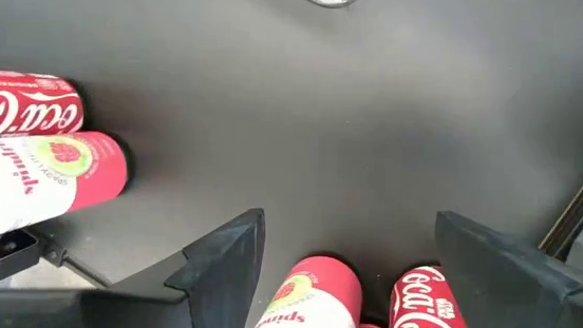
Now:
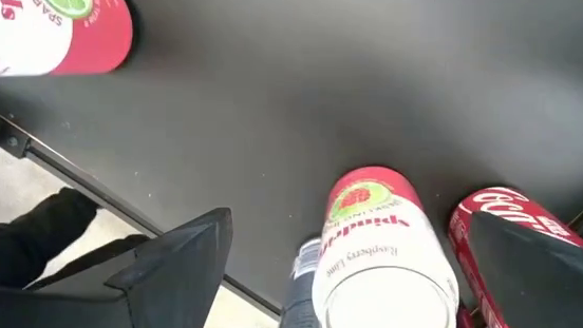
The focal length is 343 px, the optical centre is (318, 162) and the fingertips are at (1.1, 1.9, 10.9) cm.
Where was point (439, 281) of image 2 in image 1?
out of view
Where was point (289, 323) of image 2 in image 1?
out of view
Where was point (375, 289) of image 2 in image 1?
out of view
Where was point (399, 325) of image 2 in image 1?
out of view
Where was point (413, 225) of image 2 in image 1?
[308, 320]
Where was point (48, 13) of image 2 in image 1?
[57, 179]
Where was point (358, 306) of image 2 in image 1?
out of view
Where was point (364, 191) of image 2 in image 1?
[292, 286]
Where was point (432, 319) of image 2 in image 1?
out of view
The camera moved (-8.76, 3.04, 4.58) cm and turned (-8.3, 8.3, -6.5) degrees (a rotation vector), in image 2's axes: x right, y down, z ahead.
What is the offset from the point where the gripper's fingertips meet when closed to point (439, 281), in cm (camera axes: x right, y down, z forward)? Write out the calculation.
Same point in image 1: out of view, so can't triangulate
Estimated depth ≈ 14.2 cm
Right of the camera = (x − centre x) × depth / focal length = (439 − 318) × 14.2 / 343 = 5.0 cm
Down from the camera = (y − centre y) × depth / focal length = (281 − 162) × 14.2 / 343 = 4.9 cm
From the fingertips = (right, down, depth) − fingertips = (5.0, 4.9, 14.2) − (1.1, 1.9, 10.9) = (3.9, 3.0, 3.3) cm
Between the fingers? no
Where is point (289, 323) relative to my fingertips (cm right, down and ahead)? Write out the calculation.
Same point in image 1: out of view, so can't triangulate
Estimated depth ≈ 20.0 cm
Right of the camera = (x − centre x) × depth / focal length = (289 − 318) × 20.0 / 343 = -1.7 cm
Down from the camera = (y − centre y) × depth / focal length = (323 − 162) × 20.0 / 343 = 9.4 cm
From the fingertips = (right, down, depth) − fingertips = (-1.7, 9.4, 20.0) − (1.1, 1.9, 10.9) = (-2.8, 7.5, 9.1) cm
Between the fingers? no
